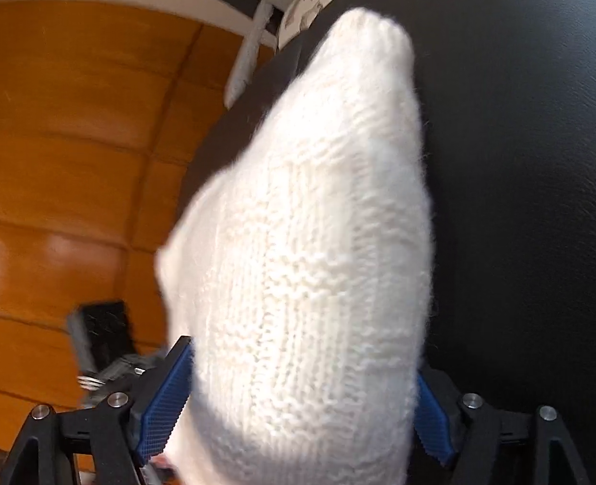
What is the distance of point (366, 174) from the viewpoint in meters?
0.093

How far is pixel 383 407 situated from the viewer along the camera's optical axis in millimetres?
77

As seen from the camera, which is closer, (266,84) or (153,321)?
(266,84)

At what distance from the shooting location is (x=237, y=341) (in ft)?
0.286

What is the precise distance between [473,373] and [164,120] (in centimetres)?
128.4

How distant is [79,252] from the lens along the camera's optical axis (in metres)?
0.907

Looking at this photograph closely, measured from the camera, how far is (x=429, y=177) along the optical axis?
0.141 meters

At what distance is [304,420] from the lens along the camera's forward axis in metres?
0.072

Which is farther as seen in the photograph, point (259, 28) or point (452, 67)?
point (259, 28)

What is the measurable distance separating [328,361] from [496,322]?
0.244ft

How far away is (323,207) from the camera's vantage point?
90 mm

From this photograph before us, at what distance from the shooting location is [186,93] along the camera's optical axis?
3.628 ft

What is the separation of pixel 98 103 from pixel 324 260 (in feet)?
4.269

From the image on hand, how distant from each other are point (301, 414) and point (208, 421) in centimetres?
4.0

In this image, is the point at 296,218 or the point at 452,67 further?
the point at 452,67

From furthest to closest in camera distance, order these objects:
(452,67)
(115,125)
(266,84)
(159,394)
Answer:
1. (115,125)
2. (266,84)
3. (452,67)
4. (159,394)

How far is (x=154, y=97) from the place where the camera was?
1.032 m

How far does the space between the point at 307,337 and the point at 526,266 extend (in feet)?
0.289

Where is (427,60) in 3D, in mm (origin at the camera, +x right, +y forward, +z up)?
(81, 147, 115)

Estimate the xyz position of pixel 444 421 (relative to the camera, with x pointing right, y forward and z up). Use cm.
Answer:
(4.0, 6.3, -4.8)

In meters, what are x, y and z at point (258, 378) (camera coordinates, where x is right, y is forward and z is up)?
(-0.012, 0.080, -0.040)

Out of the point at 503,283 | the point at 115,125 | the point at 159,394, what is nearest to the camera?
the point at 159,394

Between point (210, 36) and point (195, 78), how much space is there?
268 mm
